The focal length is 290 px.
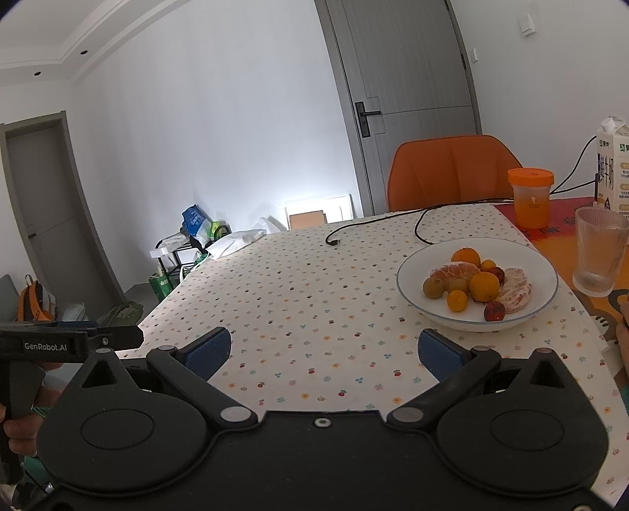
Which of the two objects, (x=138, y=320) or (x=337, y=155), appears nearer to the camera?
(x=337, y=155)

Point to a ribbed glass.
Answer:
(600, 252)

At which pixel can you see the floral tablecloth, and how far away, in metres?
(299,299), 0.447 metres

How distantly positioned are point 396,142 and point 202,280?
1575 mm

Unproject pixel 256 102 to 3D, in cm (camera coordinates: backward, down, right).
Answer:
(-174.9, -106.8, -45.0)

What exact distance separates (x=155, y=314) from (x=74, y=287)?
241.1 cm

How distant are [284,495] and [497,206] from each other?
739 millimetres

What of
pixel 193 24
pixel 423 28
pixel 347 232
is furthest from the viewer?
pixel 193 24

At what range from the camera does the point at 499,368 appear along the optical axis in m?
0.07

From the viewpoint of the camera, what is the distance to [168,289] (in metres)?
2.21

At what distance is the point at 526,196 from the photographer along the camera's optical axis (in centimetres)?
46.4

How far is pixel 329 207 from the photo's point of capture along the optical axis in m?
1.99

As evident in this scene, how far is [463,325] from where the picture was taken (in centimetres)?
26.1

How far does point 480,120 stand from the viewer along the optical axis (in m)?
1.57

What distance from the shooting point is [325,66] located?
5.230 ft

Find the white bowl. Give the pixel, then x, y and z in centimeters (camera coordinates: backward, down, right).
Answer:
[545,271], at (-29.3, 1.4, 27.9)

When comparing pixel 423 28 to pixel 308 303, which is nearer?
pixel 308 303

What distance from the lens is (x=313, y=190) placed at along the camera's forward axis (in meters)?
1.98

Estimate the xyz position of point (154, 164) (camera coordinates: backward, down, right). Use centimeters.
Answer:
(-202.5, -78.3, -137.7)

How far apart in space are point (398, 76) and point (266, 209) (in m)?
1.30
